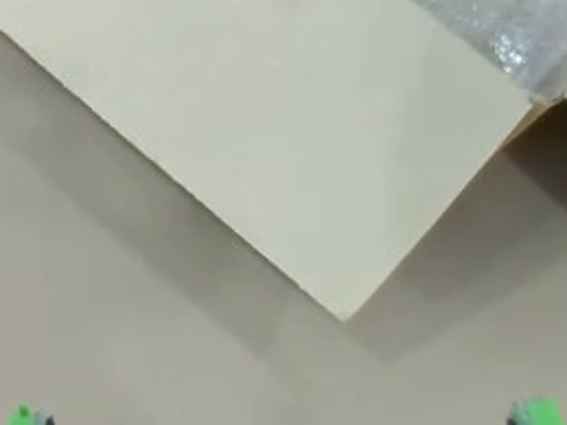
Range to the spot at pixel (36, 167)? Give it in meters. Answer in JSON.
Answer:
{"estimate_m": 0.407}
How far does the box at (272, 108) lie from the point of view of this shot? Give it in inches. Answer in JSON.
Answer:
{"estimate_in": 13.6}
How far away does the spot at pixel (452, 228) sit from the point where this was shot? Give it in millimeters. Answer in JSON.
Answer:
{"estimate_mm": 413}
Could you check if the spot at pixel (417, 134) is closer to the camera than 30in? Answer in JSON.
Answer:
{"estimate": true}
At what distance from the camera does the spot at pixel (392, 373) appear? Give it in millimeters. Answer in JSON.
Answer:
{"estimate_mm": 398}
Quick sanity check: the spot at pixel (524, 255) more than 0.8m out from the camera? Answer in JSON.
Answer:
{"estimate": false}
